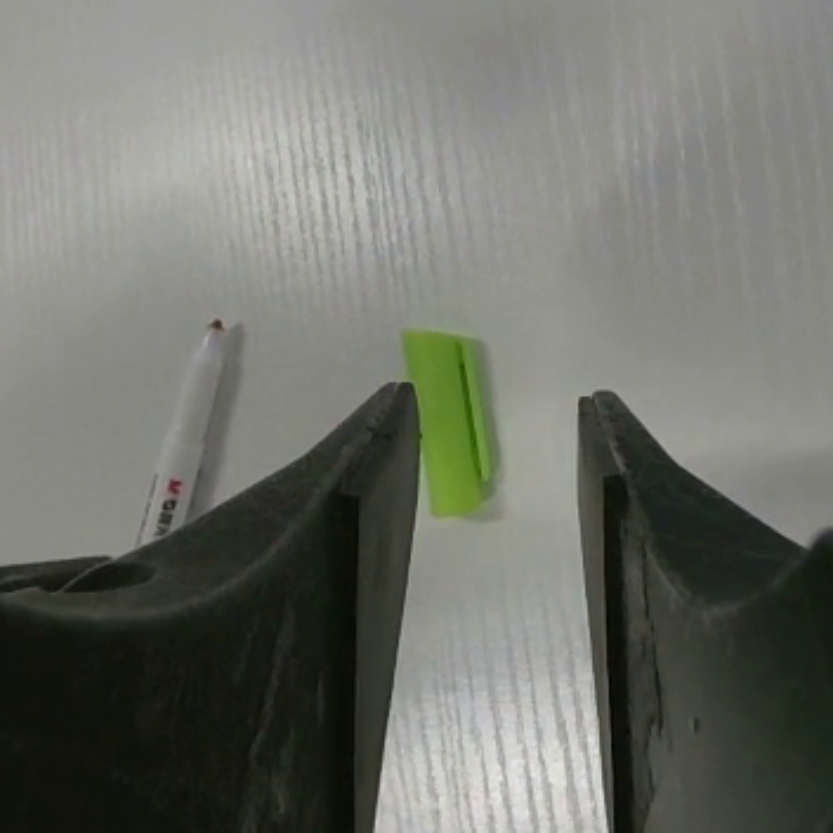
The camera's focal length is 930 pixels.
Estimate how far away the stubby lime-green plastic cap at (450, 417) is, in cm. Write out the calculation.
Actual size ≈ 4.1 cm
Edges: (441, 330), (461, 515)
Size in pixels = √((461 − 441)² + (515 − 330)²) = 186 px
Distance = focal length × actual size ÷ size in pixels = 930 × 4.1 ÷ 186 = 20.5 cm
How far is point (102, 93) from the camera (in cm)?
24.9
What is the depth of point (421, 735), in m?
0.21
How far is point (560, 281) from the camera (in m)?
0.20
